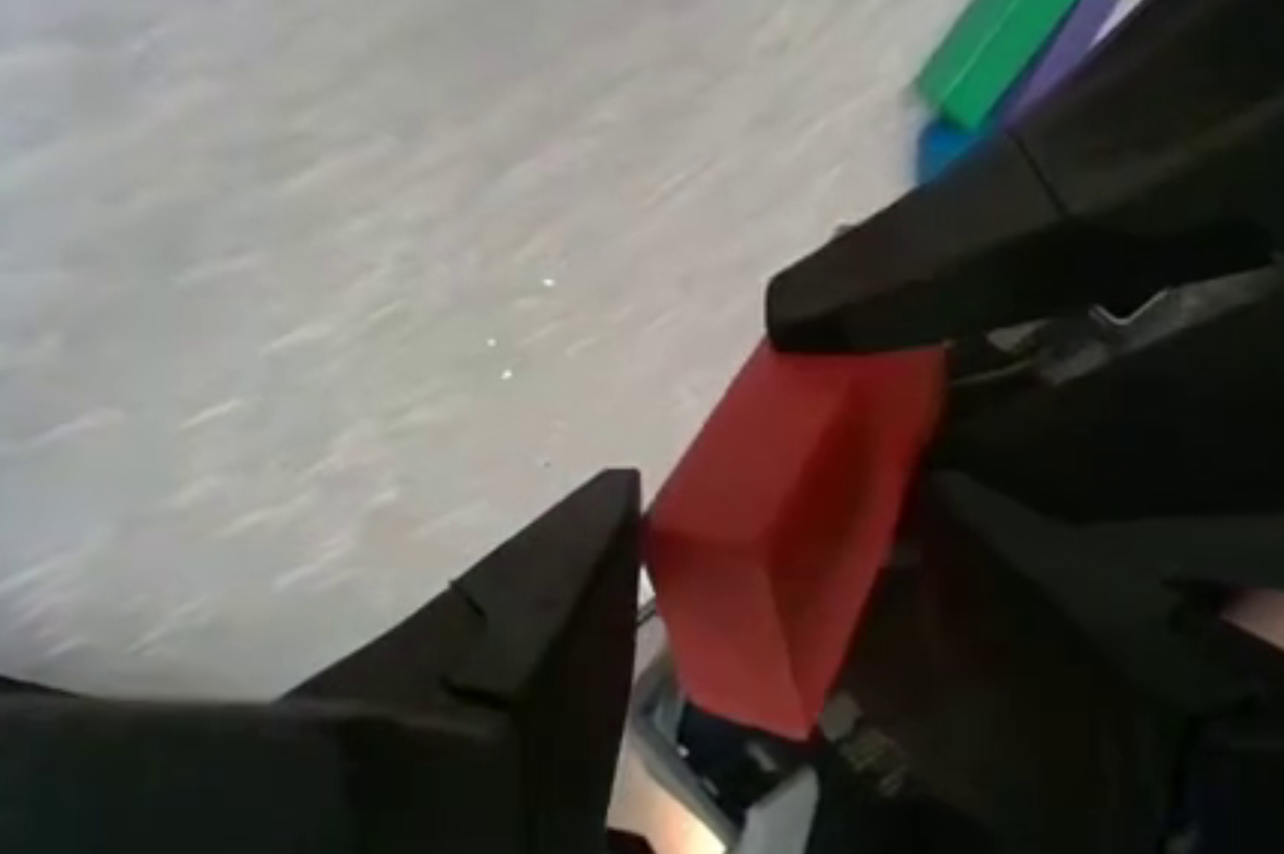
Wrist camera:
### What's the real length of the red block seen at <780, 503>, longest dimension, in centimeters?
Roughly 4.2 cm at its longest.

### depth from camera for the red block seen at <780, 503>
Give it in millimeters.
The red block seen at <780, 503> sits about 96 mm away.

